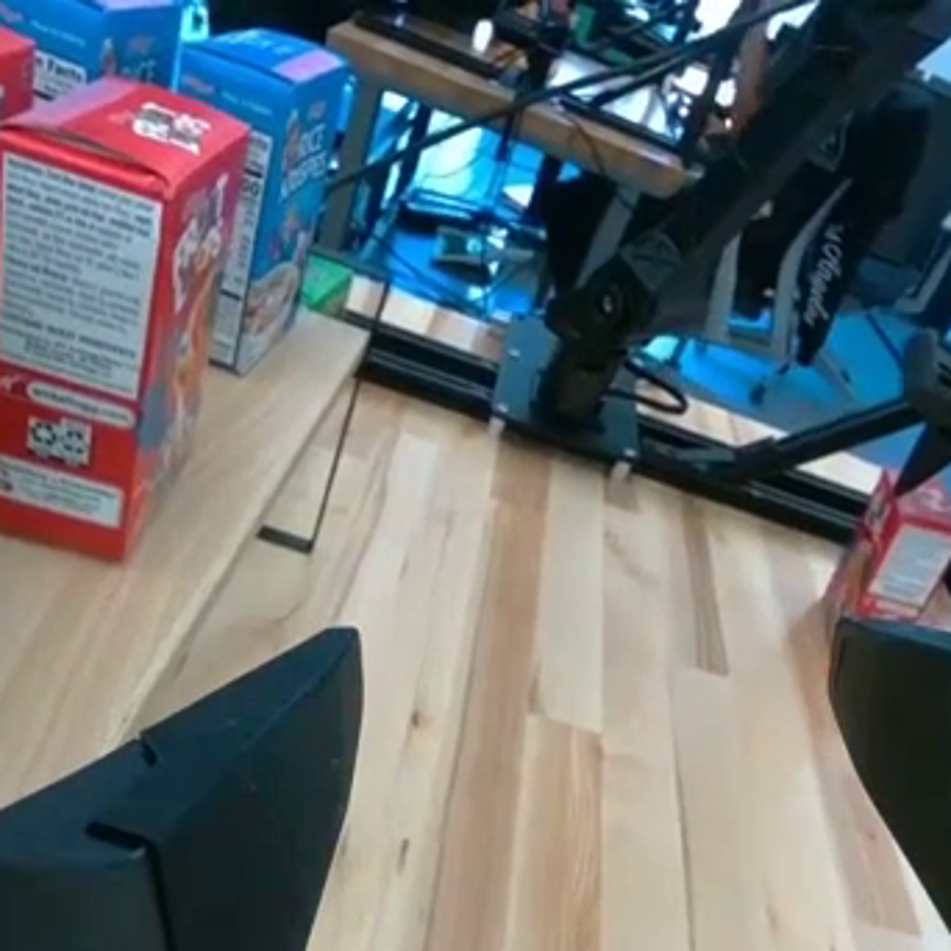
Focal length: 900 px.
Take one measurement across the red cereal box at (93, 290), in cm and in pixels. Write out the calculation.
True size ≈ 13.3 cm
Edges: (48, 541), (131, 82)
Size in the image = sqrt((131 - 48)^2 + (541 - 82)^2) = 466 px
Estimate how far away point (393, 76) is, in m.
1.909
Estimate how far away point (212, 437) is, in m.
0.346
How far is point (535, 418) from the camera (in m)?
0.724
